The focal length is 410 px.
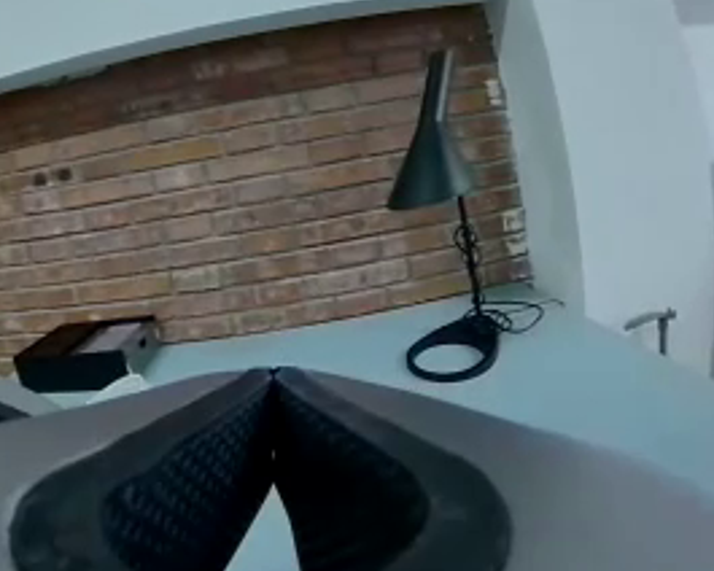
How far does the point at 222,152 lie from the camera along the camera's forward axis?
0.826 meters

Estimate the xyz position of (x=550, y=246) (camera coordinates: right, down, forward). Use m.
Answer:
(0.437, -0.072, 0.904)

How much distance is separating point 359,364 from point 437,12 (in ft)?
2.619

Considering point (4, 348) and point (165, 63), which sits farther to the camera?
point (4, 348)

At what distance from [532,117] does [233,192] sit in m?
0.685

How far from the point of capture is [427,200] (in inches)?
24.47

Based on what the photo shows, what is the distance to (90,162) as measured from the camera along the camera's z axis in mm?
779

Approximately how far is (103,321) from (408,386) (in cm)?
70.5

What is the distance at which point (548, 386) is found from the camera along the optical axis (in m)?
0.599

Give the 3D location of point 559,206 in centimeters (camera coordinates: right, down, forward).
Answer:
(43.2, -15.0, 83.5)

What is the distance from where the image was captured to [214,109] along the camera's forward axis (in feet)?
2.613

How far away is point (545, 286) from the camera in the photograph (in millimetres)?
965

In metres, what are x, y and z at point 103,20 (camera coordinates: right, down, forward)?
(-0.496, -0.506, 0.583)

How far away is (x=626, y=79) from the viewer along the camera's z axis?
0.729 m

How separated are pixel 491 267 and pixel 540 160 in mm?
280

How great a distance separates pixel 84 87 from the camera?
0.727m

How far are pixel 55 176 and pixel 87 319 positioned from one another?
1.180ft

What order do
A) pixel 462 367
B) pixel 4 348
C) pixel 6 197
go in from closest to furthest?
pixel 462 367 → pixel 6 197 → pixel 4 348

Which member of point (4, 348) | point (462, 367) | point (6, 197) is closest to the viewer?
point (462, 367)

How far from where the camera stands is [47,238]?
807 millimetres

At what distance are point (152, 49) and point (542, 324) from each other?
3.140ft

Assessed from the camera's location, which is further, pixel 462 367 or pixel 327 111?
pixel 327 111
